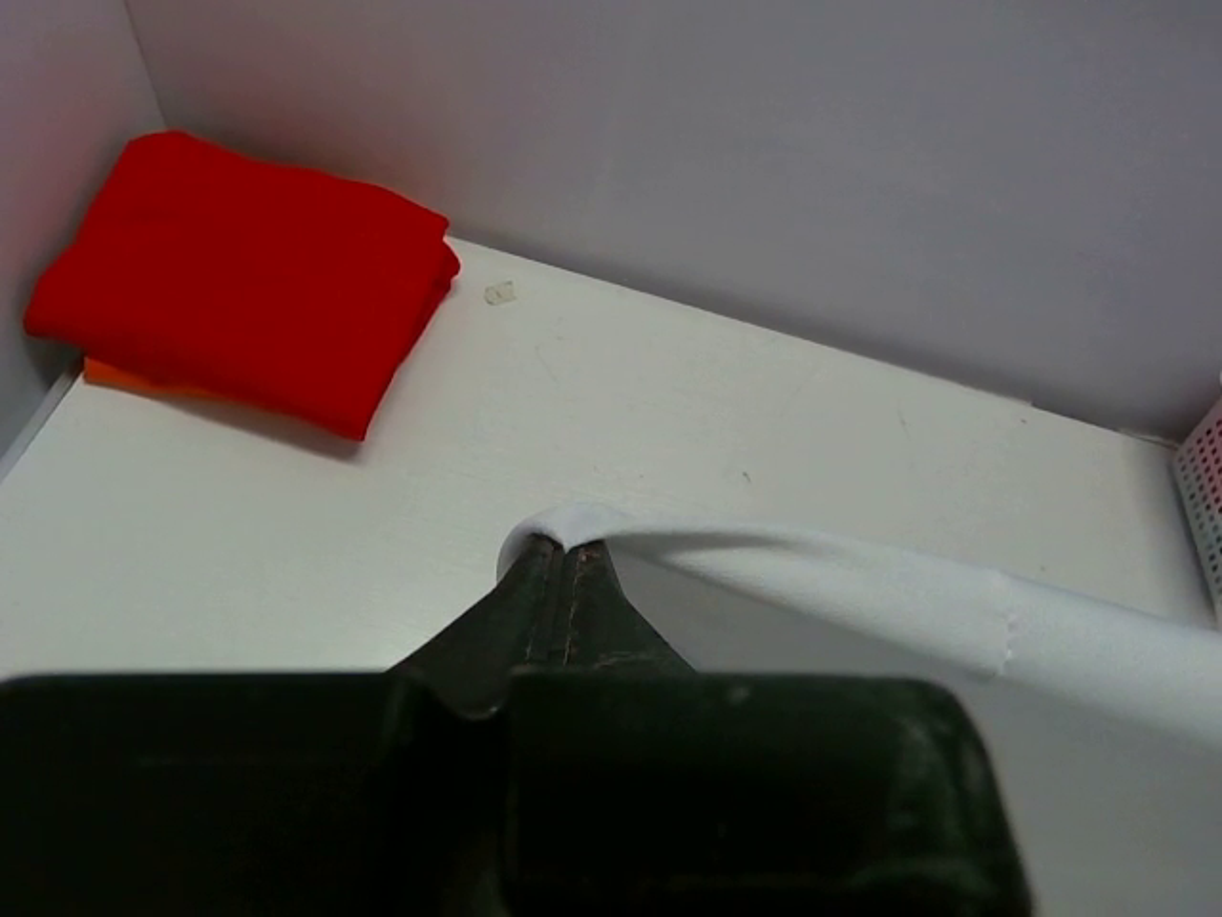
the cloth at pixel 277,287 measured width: 25.4 centimeters.
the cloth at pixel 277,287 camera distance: 54.3 centimeters.
